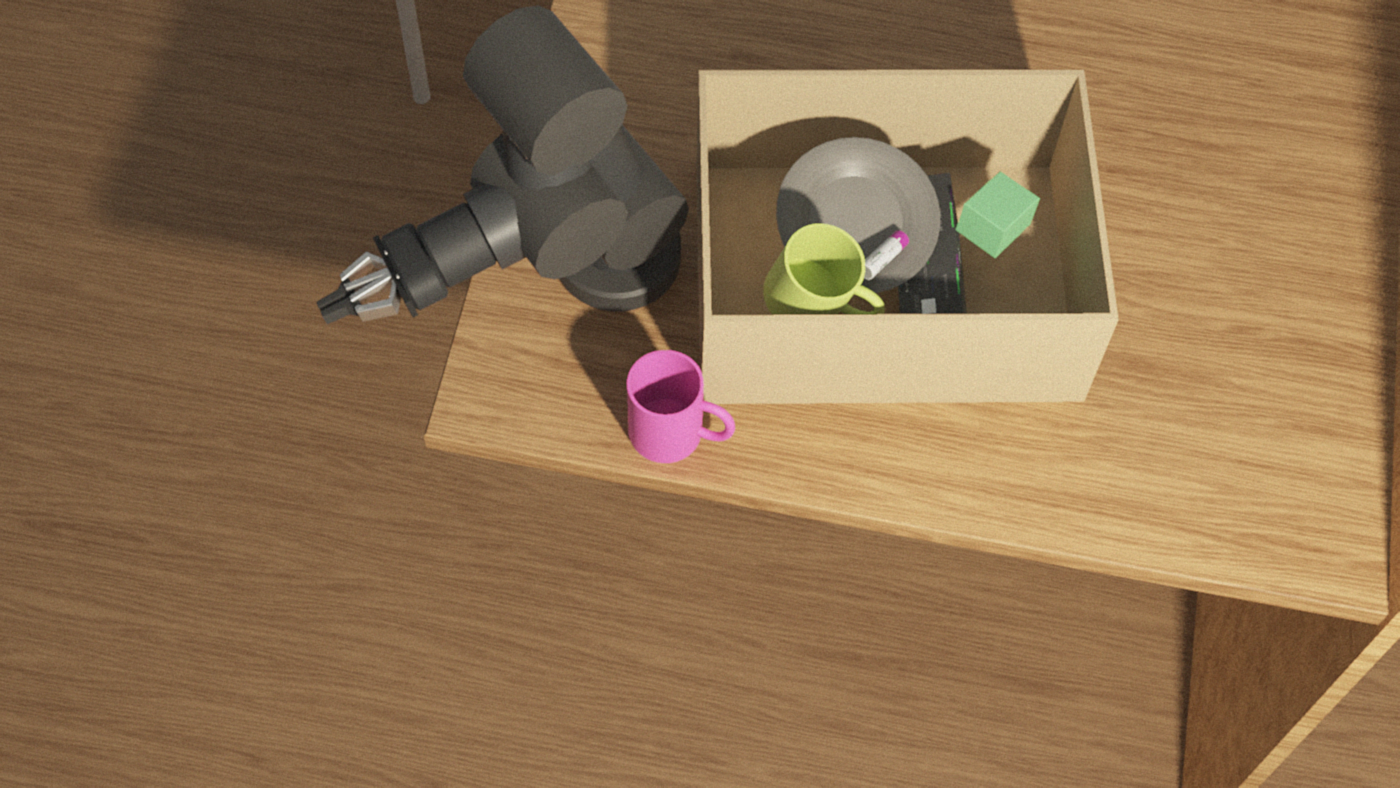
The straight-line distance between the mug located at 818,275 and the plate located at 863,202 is 0.1 metres.
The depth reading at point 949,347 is 1.9 metres.
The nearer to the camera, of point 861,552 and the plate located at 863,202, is the plate located at 863,202.
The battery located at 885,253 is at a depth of 2.0 metres.
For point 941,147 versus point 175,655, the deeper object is point 175,655.
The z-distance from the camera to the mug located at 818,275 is 2.0 metres.
